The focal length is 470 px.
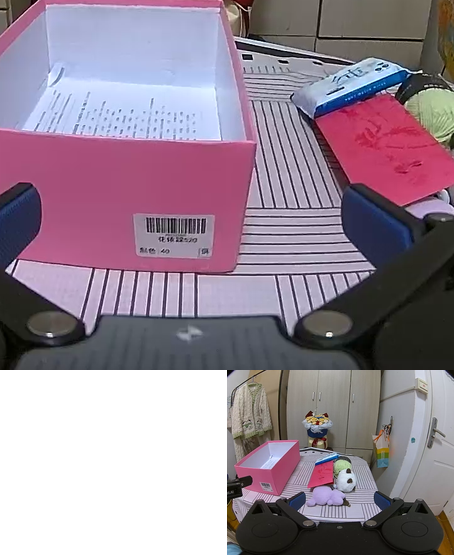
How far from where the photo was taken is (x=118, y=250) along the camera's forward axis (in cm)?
30.7

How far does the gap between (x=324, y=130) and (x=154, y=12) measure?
0.22 metres

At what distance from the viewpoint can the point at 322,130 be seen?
18.34 inches

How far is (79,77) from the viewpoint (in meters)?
0.53

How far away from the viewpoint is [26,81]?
435 mm

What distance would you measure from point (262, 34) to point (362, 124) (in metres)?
0.83

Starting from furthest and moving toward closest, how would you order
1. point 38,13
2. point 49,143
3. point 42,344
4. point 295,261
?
point 38,13
point 295,261
point 49,143
point 42,344

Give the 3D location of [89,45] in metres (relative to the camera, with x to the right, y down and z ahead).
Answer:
(-0.158, -0.156, 0.504)

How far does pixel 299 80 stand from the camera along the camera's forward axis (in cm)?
60.4

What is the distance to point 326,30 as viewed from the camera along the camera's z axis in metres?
1.21

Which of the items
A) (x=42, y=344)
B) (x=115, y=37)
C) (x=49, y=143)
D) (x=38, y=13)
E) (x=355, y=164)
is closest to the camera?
(x=42, y=344)

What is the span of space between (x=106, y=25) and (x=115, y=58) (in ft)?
0.14

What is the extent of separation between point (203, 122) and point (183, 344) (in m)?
0.43

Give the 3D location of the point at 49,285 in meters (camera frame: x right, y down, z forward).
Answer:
(-0.117, 0.072, 0.300)

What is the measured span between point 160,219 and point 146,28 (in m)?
0.28

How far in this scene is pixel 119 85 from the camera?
0.53 m

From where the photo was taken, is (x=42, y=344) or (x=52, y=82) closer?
(x=42, y=344)

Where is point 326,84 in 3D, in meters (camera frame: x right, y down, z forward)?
(0.113, -0.109, 0.510)

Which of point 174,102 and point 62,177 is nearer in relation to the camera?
point 62,177

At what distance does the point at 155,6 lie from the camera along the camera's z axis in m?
0.48

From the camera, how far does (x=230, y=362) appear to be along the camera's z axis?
0.06 m

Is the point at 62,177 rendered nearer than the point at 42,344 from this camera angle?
No

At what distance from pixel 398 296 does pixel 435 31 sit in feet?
4.38
